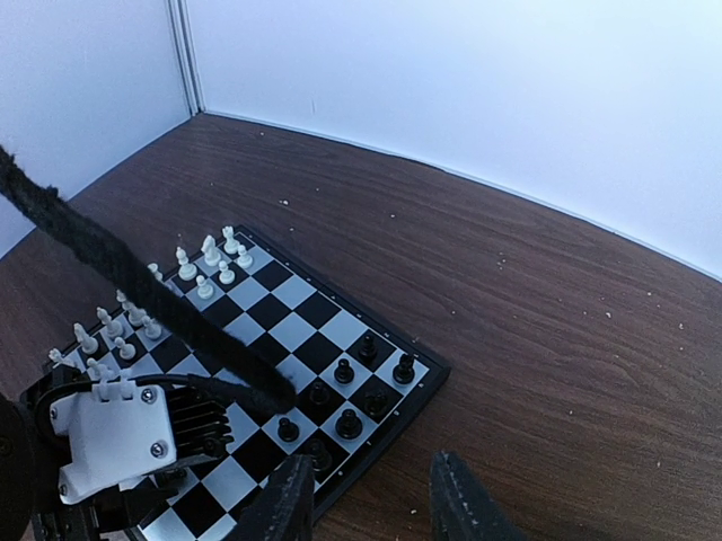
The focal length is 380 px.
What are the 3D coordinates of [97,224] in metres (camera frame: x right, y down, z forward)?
(-0.386, -0.062, 0.453)

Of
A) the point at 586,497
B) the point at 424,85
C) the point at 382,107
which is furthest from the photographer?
the point at 382,107

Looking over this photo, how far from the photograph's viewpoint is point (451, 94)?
492mm

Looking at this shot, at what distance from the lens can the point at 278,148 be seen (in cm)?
58.4

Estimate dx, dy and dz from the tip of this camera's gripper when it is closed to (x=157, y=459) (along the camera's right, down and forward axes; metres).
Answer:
(-0.089, 0.026, 0.038)

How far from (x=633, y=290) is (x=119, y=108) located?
2.898 ft

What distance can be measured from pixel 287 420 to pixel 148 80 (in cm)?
70.8

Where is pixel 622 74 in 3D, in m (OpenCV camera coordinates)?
(0.313, -0.237, 0.356)

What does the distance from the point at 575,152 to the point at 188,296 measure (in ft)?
1.662

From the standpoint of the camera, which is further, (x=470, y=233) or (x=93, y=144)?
(x=93, y=144)

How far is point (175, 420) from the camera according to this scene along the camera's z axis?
145 millimetres

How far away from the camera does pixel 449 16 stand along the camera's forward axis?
41.8 cm

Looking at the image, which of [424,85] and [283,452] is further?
[424,85]

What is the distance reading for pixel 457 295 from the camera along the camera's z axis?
1.248 feet

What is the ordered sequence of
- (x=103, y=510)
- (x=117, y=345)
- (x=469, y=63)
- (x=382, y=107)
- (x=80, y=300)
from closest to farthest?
(x=103, y=510)
(x=117, y=345)
(x=80, y=300)
(x=469, y=63)
(x=382, y=107)

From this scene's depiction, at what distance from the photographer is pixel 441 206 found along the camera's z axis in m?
0.483

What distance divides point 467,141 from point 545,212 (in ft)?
0.500

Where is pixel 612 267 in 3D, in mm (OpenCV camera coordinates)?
(309, 0, 415)

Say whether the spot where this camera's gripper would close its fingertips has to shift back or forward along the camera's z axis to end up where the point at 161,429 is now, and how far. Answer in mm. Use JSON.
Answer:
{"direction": "forward", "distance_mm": 45}

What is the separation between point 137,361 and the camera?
0.297 m

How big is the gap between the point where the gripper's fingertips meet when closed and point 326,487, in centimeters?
17.7

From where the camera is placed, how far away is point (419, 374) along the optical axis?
301 millimetres

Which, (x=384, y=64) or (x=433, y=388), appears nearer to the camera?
(x=433, y=388)

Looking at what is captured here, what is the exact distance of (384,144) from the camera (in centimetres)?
59.6

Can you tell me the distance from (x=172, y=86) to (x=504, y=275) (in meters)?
0.737

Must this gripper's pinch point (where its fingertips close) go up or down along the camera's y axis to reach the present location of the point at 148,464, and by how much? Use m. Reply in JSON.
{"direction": "down", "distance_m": 0.028}

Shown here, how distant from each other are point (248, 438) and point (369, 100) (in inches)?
19.71
